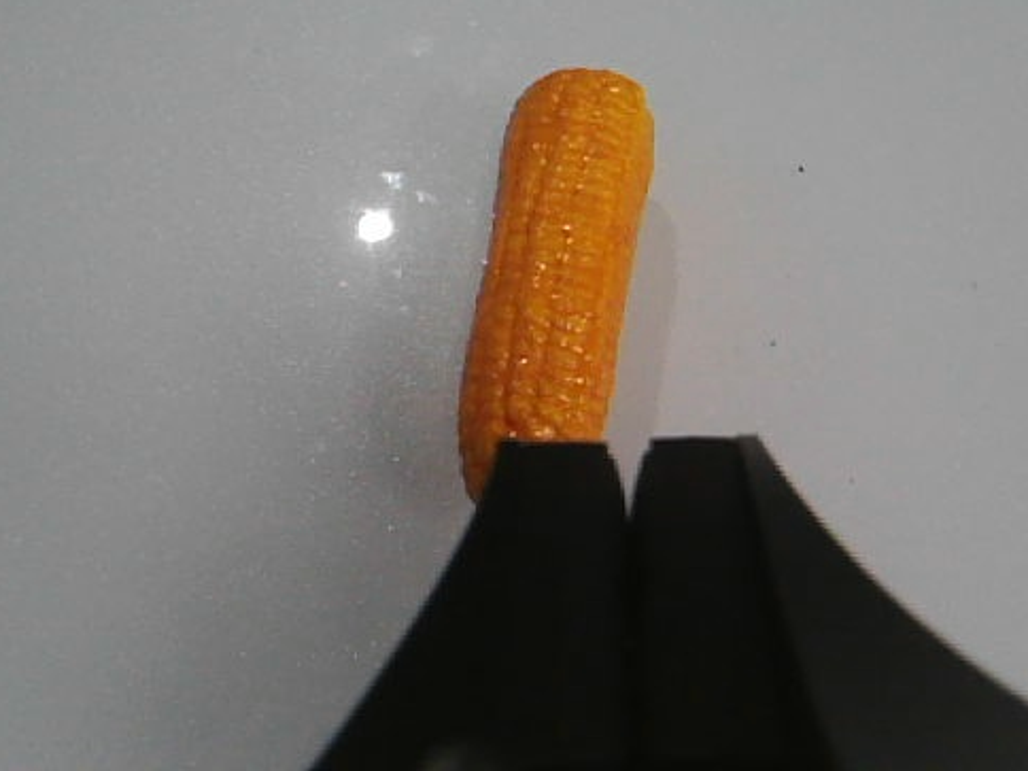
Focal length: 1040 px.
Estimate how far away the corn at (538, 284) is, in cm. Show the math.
Physical span ≈ 3.8 cm
Edges: (482, 274), (623, 299)
Apparent span = √((623 - 482)² + (299 - 274)²) = 143 px
Distance from the camera = focal length × physical span / apparent span = 1040 × 3.8 / 143 = 27.6 cm
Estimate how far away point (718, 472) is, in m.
0.11
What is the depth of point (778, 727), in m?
0.07
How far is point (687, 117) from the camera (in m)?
0.35
